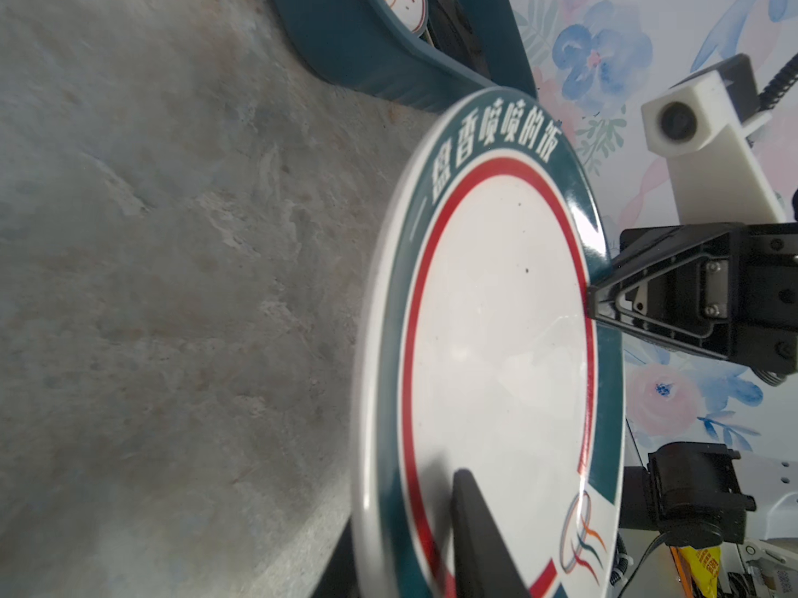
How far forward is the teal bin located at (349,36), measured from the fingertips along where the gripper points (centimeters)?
17.6
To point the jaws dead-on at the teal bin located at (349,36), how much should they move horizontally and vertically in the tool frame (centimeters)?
left: 4.1; up: 10.7
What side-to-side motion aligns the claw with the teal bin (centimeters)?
left: 4.1
